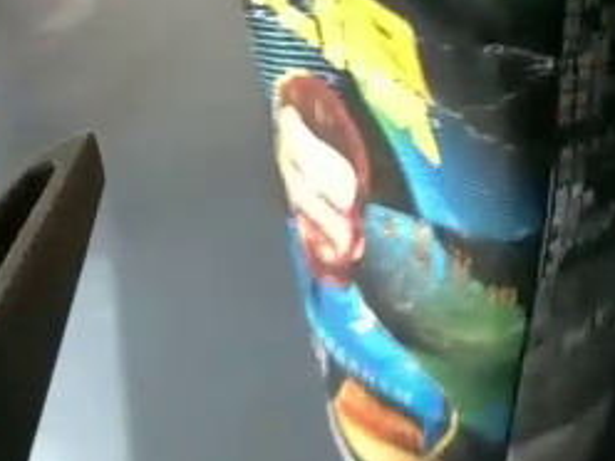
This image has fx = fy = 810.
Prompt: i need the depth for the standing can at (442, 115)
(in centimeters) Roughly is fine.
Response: The depth is 8 centimeters.

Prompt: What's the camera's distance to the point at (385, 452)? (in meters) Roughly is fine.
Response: 0.17 meters from the camera.

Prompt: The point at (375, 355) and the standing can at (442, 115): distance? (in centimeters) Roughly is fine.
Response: approx 6 centimeters

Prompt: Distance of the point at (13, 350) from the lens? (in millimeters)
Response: 95 millimeters.

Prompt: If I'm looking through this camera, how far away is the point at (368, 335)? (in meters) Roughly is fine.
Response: 0.14 meters from the camera.

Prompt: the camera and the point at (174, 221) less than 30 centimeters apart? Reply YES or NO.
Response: YES

